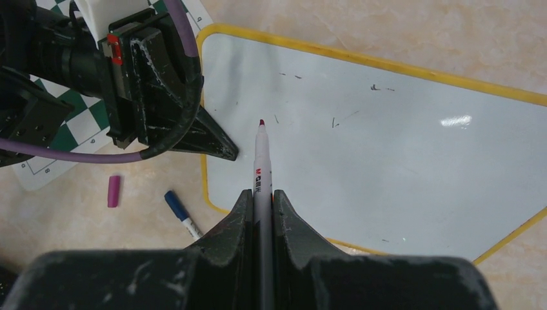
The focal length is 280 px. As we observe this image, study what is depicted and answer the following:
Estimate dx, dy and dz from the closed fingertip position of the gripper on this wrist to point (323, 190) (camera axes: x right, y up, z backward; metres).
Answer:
(0.052, -0.012, -0.123)

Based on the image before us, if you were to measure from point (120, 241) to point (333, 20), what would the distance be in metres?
0.404

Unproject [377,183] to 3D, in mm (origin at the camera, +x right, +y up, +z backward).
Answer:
(93, -24, -249)

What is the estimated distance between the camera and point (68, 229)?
1.216 ft

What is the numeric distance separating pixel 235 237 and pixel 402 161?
0.613 ft

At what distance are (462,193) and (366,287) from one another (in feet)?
0.821

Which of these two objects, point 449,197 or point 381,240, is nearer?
point 449,197

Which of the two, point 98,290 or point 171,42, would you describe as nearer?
point 98,290

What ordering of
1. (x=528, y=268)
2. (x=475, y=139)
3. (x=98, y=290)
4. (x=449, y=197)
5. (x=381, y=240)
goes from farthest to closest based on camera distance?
1. (x=528, y=268)
2. (x=381, y=240)
3. (x=449, y=197)
4. (x=475, y=139)
5. (x=98, y=290)

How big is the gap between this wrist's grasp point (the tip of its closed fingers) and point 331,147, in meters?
0.105

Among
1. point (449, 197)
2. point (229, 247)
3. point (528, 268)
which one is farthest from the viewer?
point (528, 268)

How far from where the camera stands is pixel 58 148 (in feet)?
1.233

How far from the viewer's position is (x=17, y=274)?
1.215 feet

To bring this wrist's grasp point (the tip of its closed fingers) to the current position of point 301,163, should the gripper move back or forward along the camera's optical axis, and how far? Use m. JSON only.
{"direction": "forward", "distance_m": 0.107}

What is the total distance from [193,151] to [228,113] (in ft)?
0.158

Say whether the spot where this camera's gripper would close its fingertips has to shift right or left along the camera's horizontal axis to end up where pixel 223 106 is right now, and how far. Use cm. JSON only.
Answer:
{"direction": "left", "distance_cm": 3.9}

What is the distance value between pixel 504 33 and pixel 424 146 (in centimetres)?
26.6

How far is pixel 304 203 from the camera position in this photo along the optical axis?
0.959 feet

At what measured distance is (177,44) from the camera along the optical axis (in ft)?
0.709

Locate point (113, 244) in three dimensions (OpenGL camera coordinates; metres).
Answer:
(-0.213, -0.116, -0.366)

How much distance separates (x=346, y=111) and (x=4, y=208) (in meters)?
0.467

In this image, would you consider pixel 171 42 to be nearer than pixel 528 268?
Yes

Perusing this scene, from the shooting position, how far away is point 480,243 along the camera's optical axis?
265mm

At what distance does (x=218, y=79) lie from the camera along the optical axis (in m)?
0.223

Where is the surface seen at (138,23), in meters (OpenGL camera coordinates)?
(-0.096, 0.094, -0.196)

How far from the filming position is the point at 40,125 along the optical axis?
0.764 ft

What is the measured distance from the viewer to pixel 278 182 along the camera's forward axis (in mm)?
280
